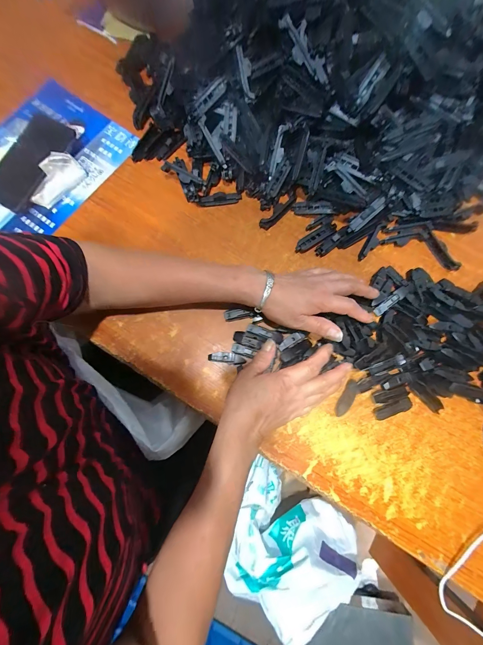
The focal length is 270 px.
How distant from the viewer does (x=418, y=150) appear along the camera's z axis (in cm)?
36.4

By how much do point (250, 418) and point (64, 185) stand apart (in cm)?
45.2

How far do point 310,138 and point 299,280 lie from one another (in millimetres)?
225

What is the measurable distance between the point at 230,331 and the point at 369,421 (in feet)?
0.748

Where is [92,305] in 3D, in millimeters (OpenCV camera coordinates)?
(-188, -21, 336)

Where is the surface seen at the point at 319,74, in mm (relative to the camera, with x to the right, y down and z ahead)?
(104, -331, 357)

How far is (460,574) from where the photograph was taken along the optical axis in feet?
1.074

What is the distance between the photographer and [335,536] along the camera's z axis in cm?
74.4

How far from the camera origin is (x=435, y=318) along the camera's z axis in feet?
1.293

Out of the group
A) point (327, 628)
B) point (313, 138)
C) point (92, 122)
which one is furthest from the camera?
point (327, 628)

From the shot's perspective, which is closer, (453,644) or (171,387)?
(171,387)

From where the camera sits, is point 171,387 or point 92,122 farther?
point 92,122

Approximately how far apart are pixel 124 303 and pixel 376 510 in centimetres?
41.5

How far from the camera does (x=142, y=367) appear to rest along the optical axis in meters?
0.374

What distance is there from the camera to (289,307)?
0.329 metres

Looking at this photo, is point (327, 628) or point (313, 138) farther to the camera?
point (327, 628)

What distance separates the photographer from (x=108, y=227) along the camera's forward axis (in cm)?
41.9

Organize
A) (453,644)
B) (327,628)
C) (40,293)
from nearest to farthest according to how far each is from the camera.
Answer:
(40,293)
(453,644)
(327,628)

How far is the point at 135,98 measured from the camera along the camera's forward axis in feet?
1.537

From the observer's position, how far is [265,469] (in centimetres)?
75.9

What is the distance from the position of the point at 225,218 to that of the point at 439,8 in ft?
1.186

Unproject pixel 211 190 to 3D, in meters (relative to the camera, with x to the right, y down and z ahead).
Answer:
(-0.050, -0.215, 0.437)

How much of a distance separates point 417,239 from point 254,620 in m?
1.185
